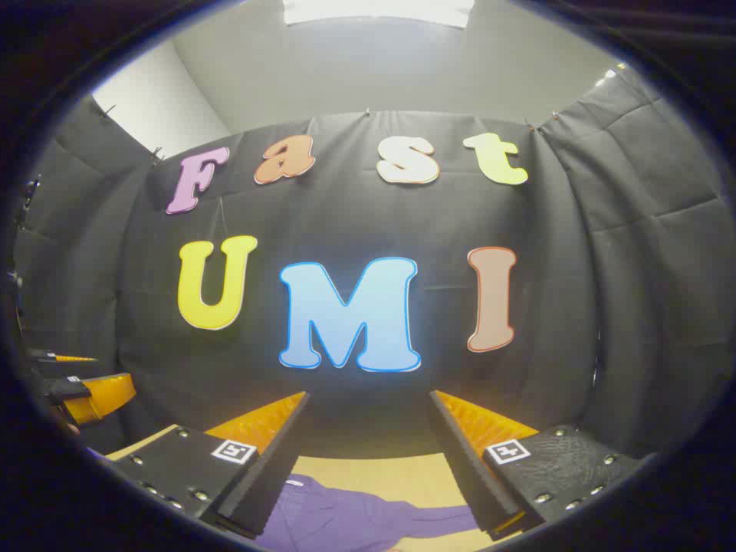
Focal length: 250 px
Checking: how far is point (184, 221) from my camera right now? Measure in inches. About 26.3 inches.
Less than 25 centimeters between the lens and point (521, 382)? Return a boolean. False
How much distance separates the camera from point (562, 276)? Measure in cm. It's roughly 59.2 centimeters from the lens.
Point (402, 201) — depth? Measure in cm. It's about 66.0 centimeters away.
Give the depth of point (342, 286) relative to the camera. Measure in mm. 610 millimeters from the camera.
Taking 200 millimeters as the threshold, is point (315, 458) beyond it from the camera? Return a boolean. True
